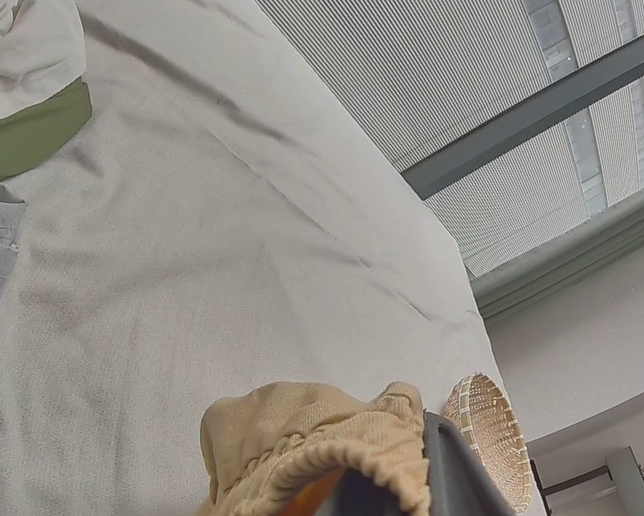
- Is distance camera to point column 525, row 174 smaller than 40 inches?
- no
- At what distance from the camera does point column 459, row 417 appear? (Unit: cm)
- ~50.6 centimetres
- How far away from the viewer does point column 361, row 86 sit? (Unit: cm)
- ~119.9 centimetres
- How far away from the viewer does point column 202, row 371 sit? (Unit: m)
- ~0.300 metres
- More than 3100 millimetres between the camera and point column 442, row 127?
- no
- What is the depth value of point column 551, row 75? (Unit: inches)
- ~43.8 inches
